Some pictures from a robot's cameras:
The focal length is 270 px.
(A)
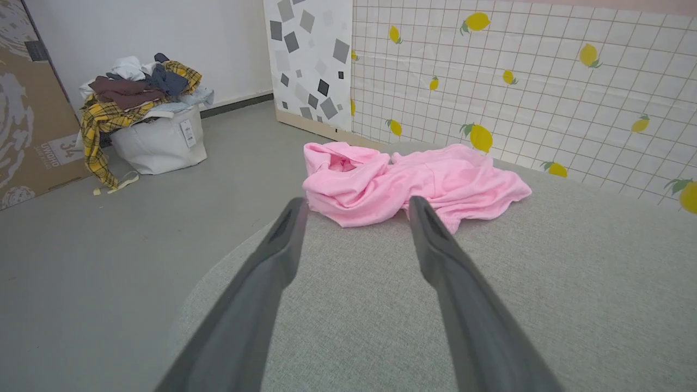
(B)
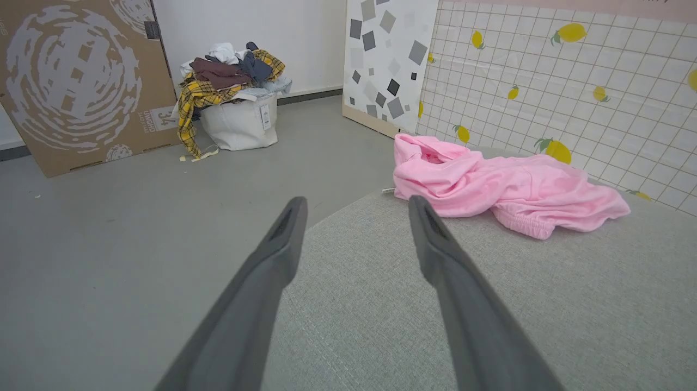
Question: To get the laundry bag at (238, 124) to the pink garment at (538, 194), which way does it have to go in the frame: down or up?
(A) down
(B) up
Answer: A

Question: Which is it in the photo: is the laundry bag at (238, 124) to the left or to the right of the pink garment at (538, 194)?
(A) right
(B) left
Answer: B

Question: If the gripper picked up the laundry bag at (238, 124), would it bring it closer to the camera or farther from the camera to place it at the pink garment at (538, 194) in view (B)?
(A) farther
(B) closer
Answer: B

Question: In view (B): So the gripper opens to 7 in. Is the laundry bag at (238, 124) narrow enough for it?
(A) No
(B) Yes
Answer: A

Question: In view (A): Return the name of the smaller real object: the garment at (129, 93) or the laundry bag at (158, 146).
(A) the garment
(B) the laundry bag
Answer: A

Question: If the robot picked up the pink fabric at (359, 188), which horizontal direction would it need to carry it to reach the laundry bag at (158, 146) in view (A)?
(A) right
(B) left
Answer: B

